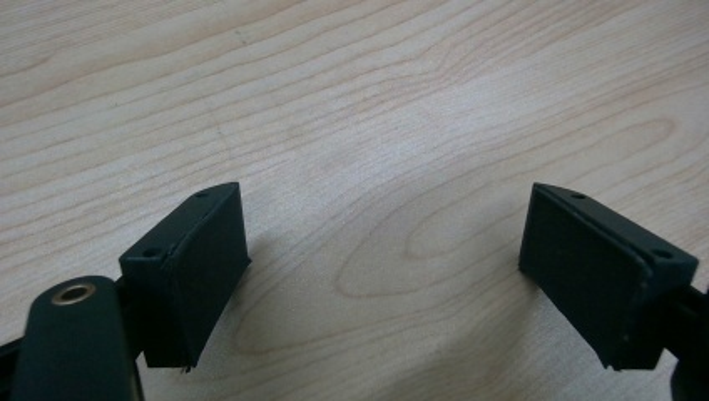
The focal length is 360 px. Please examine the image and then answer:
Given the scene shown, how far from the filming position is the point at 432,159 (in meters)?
0.116

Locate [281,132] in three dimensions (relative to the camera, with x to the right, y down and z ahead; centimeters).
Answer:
(-2.4, -2.3, 12.1)

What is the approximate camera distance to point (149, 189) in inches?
4.40

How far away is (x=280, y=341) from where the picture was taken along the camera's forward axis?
0.093m

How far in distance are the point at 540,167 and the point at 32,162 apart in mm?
163

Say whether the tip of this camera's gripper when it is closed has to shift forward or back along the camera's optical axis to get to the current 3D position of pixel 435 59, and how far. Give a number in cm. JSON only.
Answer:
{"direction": "forward", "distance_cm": 2.2}

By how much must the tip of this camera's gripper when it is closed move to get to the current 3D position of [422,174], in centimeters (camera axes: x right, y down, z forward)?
(1.2, -1.6, 0.0)

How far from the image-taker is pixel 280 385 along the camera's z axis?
0.290 ft

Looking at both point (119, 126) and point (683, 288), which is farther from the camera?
point (119, 126)

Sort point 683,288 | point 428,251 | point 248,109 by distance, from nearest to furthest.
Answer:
point 683,288
point 428,251
point 248,109

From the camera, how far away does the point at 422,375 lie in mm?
90

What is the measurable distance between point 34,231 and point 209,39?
0.290 feet

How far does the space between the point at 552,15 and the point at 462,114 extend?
0.218 ft

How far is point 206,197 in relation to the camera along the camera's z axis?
0.081m

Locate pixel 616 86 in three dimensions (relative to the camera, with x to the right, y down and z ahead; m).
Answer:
(0.094, -0.042, 0.130)

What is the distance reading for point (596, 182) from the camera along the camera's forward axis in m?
0.113

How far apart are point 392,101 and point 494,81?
3.9 cm

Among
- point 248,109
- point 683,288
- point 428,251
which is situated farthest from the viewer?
point 248,109

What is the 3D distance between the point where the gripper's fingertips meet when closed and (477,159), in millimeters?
36

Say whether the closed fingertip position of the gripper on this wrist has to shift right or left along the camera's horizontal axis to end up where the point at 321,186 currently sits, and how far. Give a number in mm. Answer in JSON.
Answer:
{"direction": "left", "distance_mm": 20}

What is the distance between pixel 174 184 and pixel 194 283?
0.057m

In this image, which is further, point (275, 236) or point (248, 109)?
point (248, 109)

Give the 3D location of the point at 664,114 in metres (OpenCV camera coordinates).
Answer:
(0.107, -0.030, 0.124)

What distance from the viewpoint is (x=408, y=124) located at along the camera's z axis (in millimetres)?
123

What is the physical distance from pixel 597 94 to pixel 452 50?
2.12 inches

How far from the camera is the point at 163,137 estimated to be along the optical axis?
0.394 feet

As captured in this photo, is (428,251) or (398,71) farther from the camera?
(398,71)
